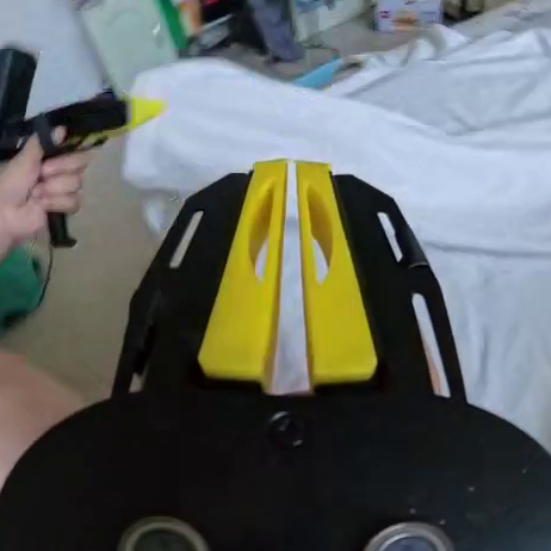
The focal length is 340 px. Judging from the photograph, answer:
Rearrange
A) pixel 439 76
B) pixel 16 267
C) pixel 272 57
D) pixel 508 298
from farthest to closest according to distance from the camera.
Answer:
pixel 272 57 > pixel 16 267 > pixel 439 76 > pixel 508 298

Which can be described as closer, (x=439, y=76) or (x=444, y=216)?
(x=444, y=216)

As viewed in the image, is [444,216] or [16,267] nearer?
[444,216]

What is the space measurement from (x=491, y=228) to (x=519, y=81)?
0.36 m

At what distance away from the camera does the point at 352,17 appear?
2234 millimetres

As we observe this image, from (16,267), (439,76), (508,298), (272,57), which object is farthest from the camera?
(272,57)

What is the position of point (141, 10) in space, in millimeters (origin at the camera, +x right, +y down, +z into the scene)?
(-960, -1685, 1674)

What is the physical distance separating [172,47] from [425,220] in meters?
2.41

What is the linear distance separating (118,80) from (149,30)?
16.52 inches

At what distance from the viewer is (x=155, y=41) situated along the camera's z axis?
187.5 centimetres

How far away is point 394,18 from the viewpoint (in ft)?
6.03

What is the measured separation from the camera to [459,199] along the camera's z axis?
1.082 ft

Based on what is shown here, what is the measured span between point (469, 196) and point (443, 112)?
0.18 m

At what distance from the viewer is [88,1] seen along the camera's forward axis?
1.60 meters

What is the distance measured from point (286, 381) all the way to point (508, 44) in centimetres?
74.5

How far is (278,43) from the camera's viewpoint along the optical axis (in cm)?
190.5

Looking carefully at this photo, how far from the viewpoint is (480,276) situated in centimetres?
28.7

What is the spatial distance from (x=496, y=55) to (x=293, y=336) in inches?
25.67

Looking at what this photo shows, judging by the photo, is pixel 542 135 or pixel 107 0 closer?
pixel 542 135

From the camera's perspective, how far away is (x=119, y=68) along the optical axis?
1.92 m

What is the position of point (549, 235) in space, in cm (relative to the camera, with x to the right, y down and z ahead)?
(27.7, -2.1, 27.5)

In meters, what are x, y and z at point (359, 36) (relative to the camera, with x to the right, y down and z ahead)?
(0.625, -1.740, 2.009)

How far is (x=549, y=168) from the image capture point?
0.31m
